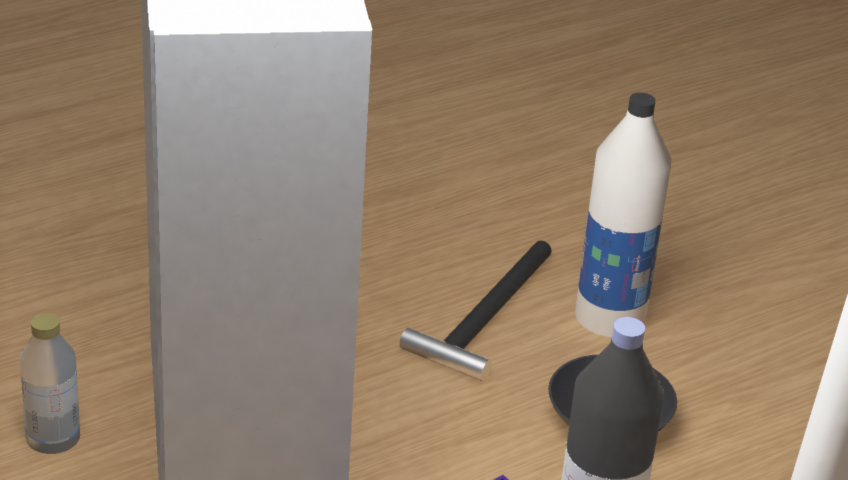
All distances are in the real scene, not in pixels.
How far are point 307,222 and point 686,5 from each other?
147.2 centimetres

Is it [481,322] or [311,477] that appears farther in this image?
[481,322]

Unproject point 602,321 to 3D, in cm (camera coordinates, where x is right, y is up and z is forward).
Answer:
(21.7, -9.9, 227.2)

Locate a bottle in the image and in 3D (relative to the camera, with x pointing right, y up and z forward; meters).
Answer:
[615,411], at (0.184, -0.165, 1.795)

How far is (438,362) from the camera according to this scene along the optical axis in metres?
2.209

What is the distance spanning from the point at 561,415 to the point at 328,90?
2.065ft

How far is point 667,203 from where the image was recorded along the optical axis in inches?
99.71

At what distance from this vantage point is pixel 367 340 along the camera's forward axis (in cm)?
224.7

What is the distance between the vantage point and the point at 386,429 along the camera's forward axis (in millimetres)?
2116

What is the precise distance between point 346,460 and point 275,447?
0.074m

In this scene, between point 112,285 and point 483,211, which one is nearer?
point 112,285

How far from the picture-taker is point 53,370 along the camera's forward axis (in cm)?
198.6

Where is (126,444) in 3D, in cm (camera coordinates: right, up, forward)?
(-32.9, -22.6, 206.9)

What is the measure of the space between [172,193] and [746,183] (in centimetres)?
115.5

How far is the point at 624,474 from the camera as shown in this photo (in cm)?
183.8

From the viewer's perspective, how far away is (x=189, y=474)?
183.6 cm

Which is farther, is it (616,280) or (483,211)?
(483,211)

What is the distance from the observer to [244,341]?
5.745ft
